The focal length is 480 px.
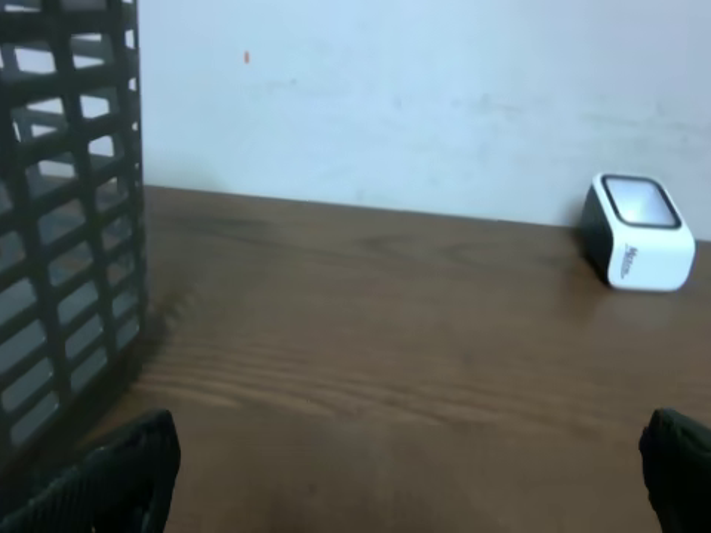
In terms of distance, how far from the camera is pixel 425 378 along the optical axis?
0.355m

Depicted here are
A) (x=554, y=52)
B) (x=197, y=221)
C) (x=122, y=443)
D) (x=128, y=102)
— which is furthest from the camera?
(x=197, y=221)

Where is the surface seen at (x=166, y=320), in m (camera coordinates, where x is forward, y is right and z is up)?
(0.406, -0.151, -0.044)

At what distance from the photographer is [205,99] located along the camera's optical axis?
578 mm

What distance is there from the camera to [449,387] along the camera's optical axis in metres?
0.347

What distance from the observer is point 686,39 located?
48.0 centimetres

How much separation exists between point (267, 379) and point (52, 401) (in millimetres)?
129

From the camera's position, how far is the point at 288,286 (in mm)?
456

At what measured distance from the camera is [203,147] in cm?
60.9

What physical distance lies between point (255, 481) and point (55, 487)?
0.232m

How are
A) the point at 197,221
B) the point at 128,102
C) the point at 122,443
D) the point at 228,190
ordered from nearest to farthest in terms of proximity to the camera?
the point at 122,443 → the point at 128,102 → the point at 197,221 → the point at 228,190

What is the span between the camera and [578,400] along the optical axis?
33.7 centimetres

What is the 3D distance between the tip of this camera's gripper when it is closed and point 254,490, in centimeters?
21.3

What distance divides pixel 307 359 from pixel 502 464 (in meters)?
0.159

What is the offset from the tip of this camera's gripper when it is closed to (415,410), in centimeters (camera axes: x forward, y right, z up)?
(23.3, 3.2, -6.5)

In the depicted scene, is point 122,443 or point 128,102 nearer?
point 122,443

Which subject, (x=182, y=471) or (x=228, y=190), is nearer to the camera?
(x=182, y=471)

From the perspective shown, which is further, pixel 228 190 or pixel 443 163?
pixel 228 190

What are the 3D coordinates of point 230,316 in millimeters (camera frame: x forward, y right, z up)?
(415, -103, -41)

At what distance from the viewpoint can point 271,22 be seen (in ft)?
1.728

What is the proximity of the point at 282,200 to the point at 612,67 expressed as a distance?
1.377ft

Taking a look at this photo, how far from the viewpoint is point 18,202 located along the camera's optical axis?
0.675 ft

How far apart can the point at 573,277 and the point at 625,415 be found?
0.195 m

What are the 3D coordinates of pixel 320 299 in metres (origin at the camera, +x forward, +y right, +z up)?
(0.440, -0.030, -0.030)

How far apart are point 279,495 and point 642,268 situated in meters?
0.397

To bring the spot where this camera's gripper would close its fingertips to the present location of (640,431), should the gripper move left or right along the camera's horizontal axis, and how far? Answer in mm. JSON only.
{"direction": "right", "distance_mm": 187}

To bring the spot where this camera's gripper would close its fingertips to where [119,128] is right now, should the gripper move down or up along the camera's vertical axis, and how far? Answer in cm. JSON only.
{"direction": "up", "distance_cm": 10.4}
